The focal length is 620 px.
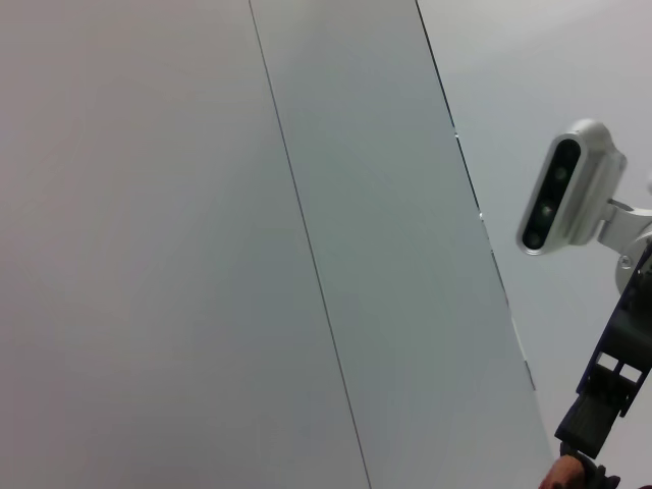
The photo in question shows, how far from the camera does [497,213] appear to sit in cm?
94.1

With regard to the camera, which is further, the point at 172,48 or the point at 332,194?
the point at 332,194

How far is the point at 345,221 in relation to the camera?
0.70 m

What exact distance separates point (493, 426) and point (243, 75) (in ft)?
1.74

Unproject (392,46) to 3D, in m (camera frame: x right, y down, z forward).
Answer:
(0.107, -0.292, 0.906)

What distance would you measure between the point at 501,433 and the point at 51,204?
62.0 cm

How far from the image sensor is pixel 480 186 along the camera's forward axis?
3.134 feet

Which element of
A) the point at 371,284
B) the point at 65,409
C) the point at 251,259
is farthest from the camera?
the point at 371,284

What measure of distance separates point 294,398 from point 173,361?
0.13 m

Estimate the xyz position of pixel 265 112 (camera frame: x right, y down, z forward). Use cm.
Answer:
(-5.7, -14.4, 66.2)

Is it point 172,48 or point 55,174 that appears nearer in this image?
point 55,174

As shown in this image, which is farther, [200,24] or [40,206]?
[200,24]

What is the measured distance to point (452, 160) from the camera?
93.9 cm

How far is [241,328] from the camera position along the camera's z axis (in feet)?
1.80

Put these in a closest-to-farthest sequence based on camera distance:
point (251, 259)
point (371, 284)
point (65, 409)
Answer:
point (65, 409)
point (251, 259)
point (371, 284)

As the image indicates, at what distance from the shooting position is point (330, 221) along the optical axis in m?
0.68

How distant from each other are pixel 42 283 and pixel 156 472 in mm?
157

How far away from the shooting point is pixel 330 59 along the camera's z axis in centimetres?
78.3

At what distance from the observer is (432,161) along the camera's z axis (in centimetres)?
89.3

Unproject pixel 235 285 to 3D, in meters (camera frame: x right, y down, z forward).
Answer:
(-0.075, 0.035, 0.557)

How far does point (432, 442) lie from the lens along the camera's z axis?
27.38 inches

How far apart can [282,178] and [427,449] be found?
1.102 ft

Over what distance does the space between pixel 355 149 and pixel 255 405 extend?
0.36m
